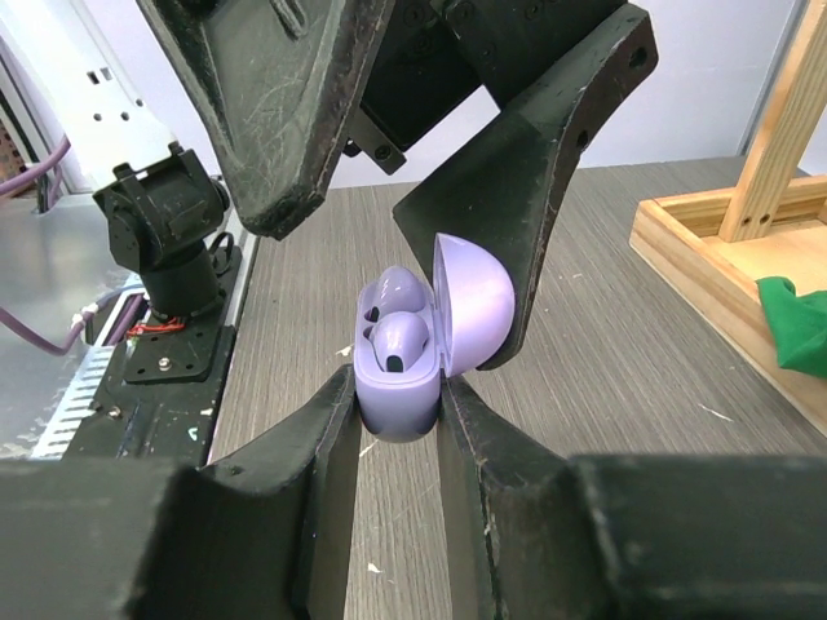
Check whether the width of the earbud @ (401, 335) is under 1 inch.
yes
